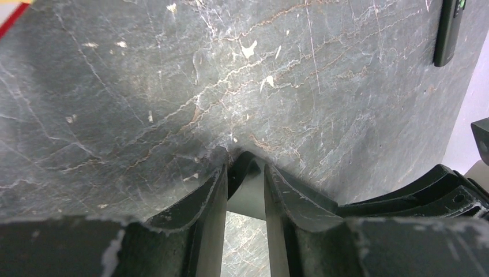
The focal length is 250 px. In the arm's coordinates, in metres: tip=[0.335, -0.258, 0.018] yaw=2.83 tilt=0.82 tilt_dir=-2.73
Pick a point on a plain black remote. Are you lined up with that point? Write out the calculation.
Plain black remote: pixel (447, 34)
Where the gripper would land if lowered vertically: (242, 168)
Offset right in the image ≈ 0.313 m
Offset up in the image ≈ 0.080 m
Image right, in the arm's axes = (cos(yaw), sin(yaw)) = (cos(2.83), sin(2.83)) = (-0.952, 0.307)
Image up, in the arm's axes = (-sin(yaw), cos(yaw)) = (-0.307, -0.952)
Move = offset right · image right + offset up · image up = 0.313 · (-0.952, 0.307) + 0.080 · (-0.307, -0.952) = (-0.323, 0.020) m
Goal = tip + move = (0.335, -0.258) + (-0.323, 0.020) = (0.012, -0.238) m
Distance to move = √((-0.323)² + 0.020²) = 0.324 m
Lined up (within 0.02 m)? 0.324 ≥ 0.02, so no
